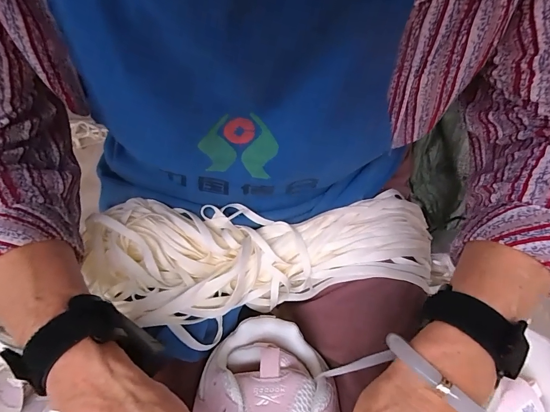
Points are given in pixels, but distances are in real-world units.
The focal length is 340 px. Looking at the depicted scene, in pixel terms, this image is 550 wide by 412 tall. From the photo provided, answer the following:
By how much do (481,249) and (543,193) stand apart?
50 mm

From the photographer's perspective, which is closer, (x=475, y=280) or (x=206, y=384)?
(x=475, y=280)

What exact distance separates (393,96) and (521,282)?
15.1 centimetres

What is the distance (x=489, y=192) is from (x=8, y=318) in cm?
32.2

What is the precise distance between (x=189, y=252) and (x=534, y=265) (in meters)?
0.268

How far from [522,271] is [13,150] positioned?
1.120ft

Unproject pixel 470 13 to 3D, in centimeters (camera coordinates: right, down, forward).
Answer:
(11.4, -11.2, 19.5)

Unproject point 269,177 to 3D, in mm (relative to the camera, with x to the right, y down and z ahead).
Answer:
(-5, -25, 293)

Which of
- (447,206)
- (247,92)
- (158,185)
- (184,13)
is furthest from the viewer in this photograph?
(447,206)

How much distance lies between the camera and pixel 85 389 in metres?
0.181

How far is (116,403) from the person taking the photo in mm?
180

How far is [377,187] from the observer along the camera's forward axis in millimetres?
371

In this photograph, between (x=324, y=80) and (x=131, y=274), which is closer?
(x=324, y=80)

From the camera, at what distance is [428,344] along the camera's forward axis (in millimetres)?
195

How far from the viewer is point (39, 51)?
0.691 ft

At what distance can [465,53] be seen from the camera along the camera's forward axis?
210 mm

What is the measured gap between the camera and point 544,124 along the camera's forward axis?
229mm

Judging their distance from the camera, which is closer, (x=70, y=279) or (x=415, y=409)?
(x=415, y=409)

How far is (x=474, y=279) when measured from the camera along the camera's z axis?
8.18 inches

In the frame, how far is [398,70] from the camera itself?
24.0 centimetres

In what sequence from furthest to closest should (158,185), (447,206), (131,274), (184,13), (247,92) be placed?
(447,206), (158,185), (131,274), (247,92), (184,13)

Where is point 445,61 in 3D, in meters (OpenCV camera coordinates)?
(0.110, -0.094, 0.217)

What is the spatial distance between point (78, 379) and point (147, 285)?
0.416 feet
